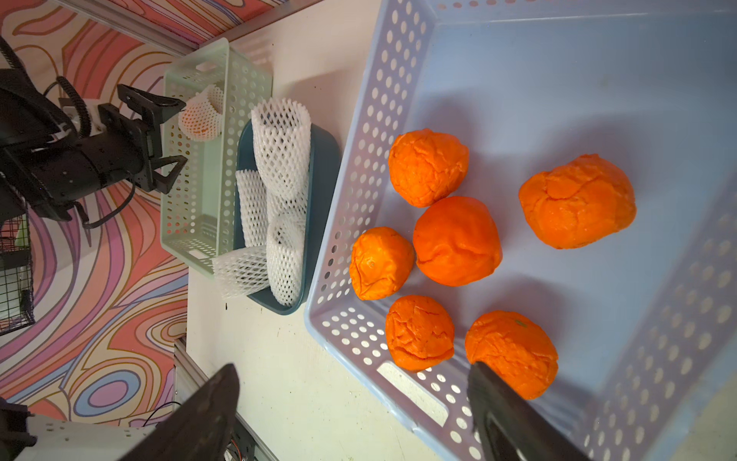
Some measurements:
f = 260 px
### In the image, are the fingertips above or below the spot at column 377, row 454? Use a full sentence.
The fingertips appear above the spot at column 377, row 454 in the image.

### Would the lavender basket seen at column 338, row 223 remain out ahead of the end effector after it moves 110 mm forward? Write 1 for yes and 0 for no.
1

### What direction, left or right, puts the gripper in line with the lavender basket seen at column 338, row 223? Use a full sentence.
To grasp the lavender basket seen at column 338, row 223, the jaws have to slide left.

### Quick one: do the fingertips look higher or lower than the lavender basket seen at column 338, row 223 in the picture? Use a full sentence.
The fingertips are lower in the picture.

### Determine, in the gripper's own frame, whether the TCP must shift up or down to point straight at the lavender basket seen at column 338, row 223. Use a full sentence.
In the tool frame, pointing straight at the lavender basket seen at column 338, row 223 requires the gripper to move down.

